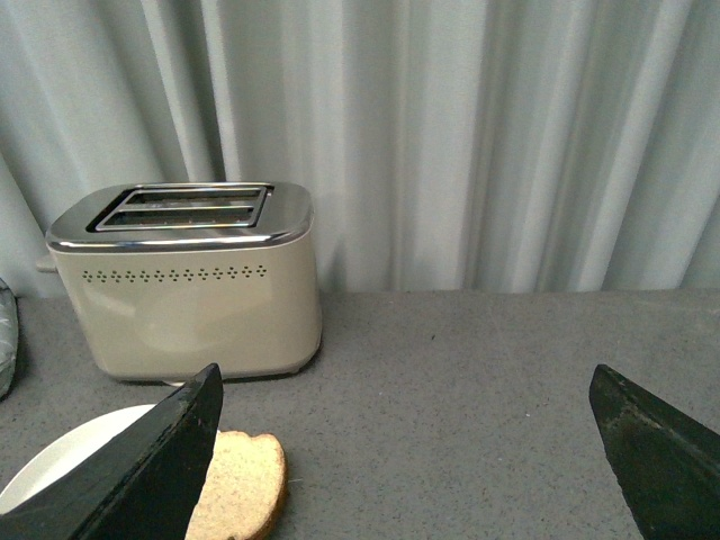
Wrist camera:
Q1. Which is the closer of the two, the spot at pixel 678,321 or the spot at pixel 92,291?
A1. The spot at pixel 92,291

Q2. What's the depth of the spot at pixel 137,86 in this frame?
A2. About 21.2 inches

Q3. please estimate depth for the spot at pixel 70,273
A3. About 16.1 inches

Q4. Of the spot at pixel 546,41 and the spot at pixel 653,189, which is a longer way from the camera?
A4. The spot at pixel 653,189

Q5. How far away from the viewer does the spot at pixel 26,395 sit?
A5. About 19.1 inches

